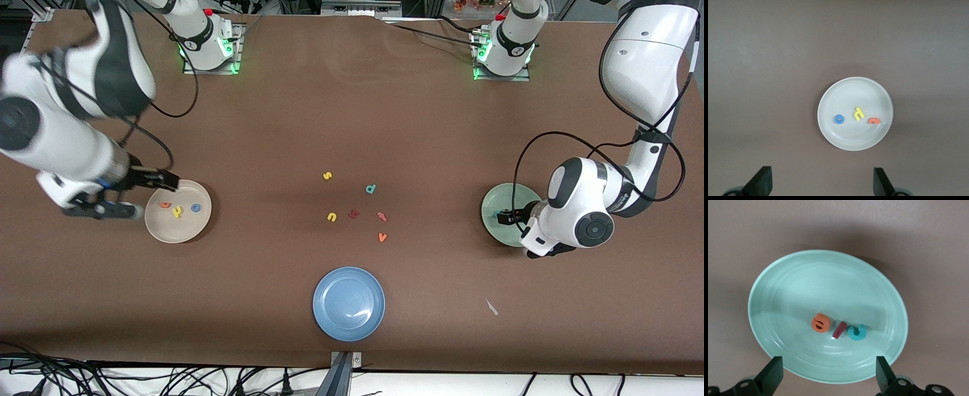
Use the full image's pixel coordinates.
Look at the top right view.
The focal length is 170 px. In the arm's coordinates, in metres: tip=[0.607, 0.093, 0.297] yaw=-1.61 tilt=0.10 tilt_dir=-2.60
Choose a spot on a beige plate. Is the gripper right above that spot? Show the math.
Beige plate: at (854, 92)
Where the gripper would land: (824, 109)
Error right in the image: about 0.080 m
Error up in the image: about 0.041 m
Image right, in the arm's axes = (cos(yaw), sin(yaw)) = (cos(-1.61), sin(-1.61)) = (-0.039, -0.999)
Image up, in the arm's axes = (-sin(yaw), cos(yaw)) = (0.999, -0.039)
Move = error right * image right + error up * image up = 0.080 * (-0.039, -0.999) + 0.041 * (0.999, -0.039) = (0.038, -0.082) m
Goal = tip + move = (0.607, 0.093) + (0.038, -0.082) = (0.645, 0.011) m
Distance to move = sqrt(0.038^2 + (-0.082)^2) = 0.090 m
Lined up (within 0.02 m)? 0.090 >= 0.02, so no
